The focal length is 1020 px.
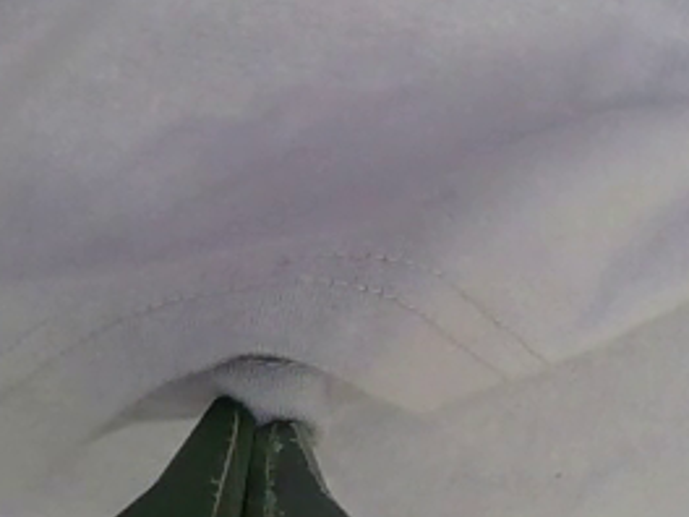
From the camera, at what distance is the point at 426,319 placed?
20.7 cm

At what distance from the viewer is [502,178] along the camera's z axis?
0.685 ft

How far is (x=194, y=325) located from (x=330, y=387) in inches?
1.32

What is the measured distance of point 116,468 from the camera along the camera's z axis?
215mm

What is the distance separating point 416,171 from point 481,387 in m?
0.050

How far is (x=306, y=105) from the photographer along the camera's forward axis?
0.206 metres

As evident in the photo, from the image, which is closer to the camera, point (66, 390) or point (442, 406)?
point (66, 390)

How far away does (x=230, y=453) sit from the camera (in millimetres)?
119

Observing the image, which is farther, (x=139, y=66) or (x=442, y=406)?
(x=442, y=406)

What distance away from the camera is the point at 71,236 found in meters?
0.200

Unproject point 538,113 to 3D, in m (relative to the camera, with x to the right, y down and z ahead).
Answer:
(0.040, -0.030, 0.214)

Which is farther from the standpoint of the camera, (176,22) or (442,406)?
(442,406)

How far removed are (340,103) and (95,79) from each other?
0.049 m

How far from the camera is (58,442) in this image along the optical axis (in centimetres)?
20.9

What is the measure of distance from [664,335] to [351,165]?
84mm

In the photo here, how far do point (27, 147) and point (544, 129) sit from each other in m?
0.105

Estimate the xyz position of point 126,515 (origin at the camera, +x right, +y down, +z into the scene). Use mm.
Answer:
(-21, 25, 99)

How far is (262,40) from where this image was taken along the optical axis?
0.660ft

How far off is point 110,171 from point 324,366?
0.057 meters

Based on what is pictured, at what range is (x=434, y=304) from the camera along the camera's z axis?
0.206 meters

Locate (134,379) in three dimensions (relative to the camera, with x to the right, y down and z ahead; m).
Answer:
(-0.041, 0.024, 0.197)
